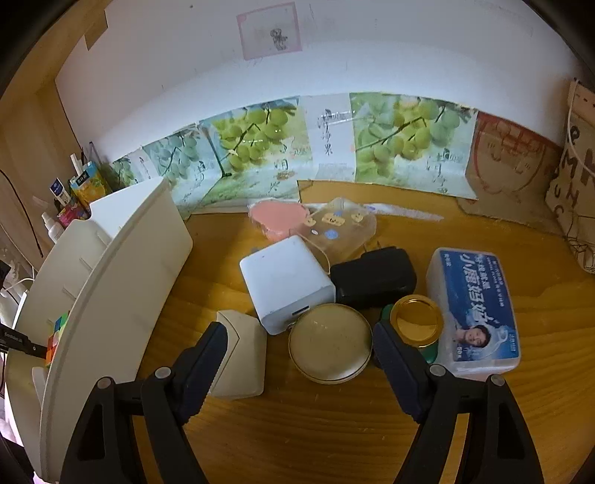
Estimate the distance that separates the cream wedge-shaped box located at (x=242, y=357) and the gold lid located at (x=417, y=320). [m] I'd say 0.104 m.
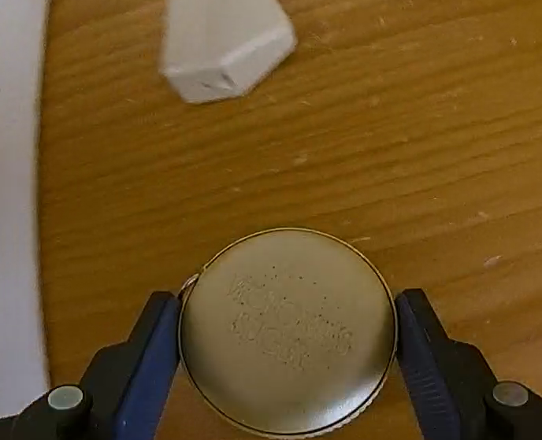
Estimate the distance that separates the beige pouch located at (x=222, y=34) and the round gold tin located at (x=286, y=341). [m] I'd say 0.108 m.
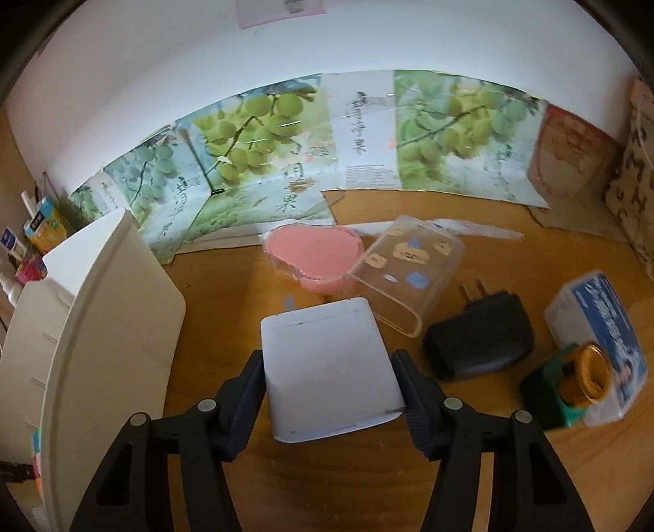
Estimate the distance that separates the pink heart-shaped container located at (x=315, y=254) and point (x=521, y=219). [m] I'd say 0.185 m.
